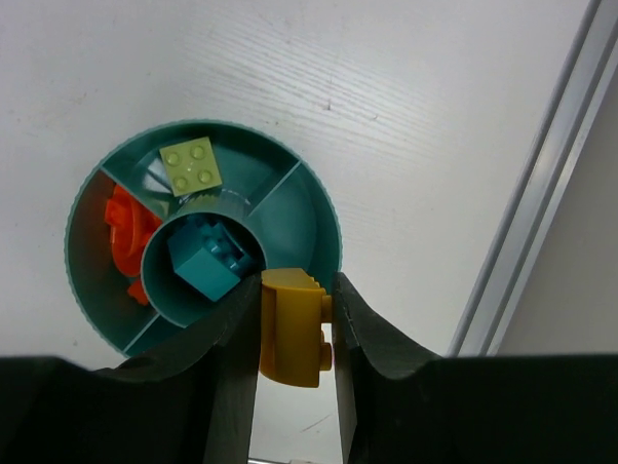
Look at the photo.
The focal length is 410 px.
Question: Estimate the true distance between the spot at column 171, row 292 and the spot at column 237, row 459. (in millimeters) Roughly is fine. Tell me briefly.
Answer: Close to 138 millimetres.

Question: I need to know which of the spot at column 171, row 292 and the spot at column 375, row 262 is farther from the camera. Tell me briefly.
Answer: The spot at column 375, row 262 lies farther out.

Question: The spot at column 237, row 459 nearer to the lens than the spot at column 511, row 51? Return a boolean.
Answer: True

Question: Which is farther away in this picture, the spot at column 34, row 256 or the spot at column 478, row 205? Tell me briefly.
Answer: The spot at column 478, row 205 lies farther out.

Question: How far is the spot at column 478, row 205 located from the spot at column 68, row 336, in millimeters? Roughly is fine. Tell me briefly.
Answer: Roughly 352 millimetres.

